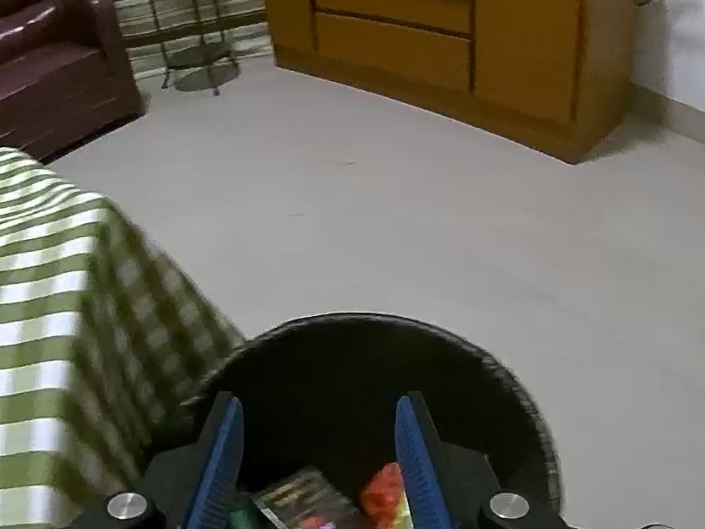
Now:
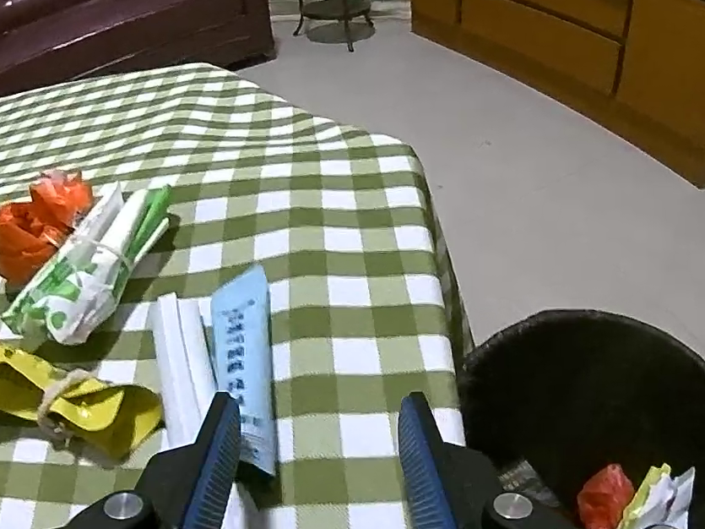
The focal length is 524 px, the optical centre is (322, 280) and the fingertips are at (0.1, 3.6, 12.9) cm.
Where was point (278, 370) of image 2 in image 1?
out of view
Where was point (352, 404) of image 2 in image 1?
out of view
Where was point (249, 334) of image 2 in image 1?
out of view
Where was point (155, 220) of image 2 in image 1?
out of view
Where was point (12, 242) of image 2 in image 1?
out of view
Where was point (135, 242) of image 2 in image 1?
out of view
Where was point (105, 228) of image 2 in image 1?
out of view
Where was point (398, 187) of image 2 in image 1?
[76, 238]
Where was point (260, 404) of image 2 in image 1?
out of view
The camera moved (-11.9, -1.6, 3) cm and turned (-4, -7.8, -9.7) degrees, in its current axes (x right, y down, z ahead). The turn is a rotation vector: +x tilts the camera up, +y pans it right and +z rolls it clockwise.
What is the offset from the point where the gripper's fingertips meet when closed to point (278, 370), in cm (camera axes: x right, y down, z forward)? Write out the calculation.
Same point in image 1: out of view, so can't triangulate
Estimated depth: about 16.1 cm
Right of the camera = (x - centre x) * depth / focal length = (278 - 322) * 16.1 / 524 = -1.4 cm
Down from the camera = (y - centre y) * depth / focal length = (370 - 280) * 16.1 / 524 = 2.8 cm
From the fingertips = (right, down, depth) - fingertips = (-1.4, 2.8, 16.1) - (0.1, 3.6, 12.9) = (-1.5, -0.8, 3.2) cm
Between the fingers? no
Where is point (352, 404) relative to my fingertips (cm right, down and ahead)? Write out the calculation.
Same point in image 1: out of view, so can't triangulate
Estimated depth: about 15.0 cm
Right of the camera = (x - centre x) * depth / focal length = (352 - 322) * 15.0 / 524 = 0.9 cm
Down from the camera = (y - centre y) * depth / focal length = (404 - 280) * 15.0 / 524 = 3.5 cm
From the fingertips = (right, down, depth) - fingertips = (0.9, 3.5, 15.0) - (0.1, 3.6, 12.9) = (0.8, -0.1, 2.1) cm
Between the fingers? no
